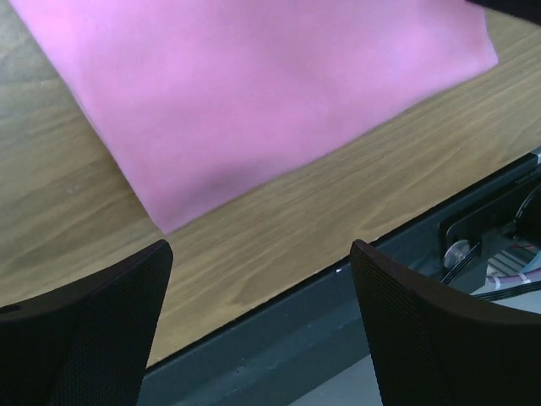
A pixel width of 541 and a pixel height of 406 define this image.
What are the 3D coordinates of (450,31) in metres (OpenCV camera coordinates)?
(0.097, -0.095, 0.178)

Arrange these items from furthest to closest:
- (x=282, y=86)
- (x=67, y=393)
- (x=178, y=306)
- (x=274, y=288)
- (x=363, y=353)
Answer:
(x=363, y=353), (x=274, y=288), (x=178, y=306), (x=282, y=86), (x=67, y=393)

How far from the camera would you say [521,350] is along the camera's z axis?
0.05m

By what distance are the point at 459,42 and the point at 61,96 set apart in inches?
7.98

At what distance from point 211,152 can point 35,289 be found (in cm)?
11.8

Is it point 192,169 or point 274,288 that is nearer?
point 192,169

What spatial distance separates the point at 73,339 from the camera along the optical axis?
0.08 m

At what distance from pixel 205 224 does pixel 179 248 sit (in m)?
0.02

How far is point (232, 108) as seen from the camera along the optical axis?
160mm

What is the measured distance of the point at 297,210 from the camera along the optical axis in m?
0.21

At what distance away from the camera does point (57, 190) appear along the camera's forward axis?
0.15 metres

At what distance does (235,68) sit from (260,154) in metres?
0.04

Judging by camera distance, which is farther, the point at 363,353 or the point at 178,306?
the point at 363,353

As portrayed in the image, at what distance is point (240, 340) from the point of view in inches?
9.72

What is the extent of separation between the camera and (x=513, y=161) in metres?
0.28

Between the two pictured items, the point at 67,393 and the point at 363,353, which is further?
the point at 363,353

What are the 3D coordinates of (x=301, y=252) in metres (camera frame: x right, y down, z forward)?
(0.020, 0.032, 0.231)

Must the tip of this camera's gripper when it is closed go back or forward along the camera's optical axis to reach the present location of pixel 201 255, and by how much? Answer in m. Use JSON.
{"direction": "forward", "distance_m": 0.052}

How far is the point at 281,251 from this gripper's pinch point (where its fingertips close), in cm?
7.6

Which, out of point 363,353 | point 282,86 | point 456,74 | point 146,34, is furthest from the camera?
point 363,353

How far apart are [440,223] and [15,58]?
0.29 m

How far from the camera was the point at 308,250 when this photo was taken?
0.763ft

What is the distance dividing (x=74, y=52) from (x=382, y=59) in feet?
0.47

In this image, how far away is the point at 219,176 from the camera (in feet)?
0.56

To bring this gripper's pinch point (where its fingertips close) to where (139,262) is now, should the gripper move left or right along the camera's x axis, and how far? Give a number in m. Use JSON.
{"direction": "left", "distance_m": 0.041}

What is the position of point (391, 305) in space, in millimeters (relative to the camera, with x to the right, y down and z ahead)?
(36, 30, 99)

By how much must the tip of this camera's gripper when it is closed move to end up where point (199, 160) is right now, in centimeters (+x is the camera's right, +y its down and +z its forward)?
(-3.0, -4.2, 1.5)
